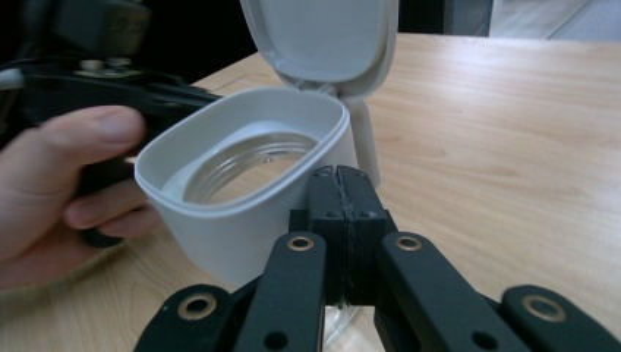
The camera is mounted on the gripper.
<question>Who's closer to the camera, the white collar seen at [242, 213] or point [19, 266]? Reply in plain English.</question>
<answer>Pretty sure it's the white collar seen at [242, 213].</answer>
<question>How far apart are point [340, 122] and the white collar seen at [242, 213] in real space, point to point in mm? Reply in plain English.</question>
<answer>Straight line: 60 mm.</answer>
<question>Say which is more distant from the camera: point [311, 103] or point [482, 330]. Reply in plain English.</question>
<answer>Point [311, 103] is farther.</answer>
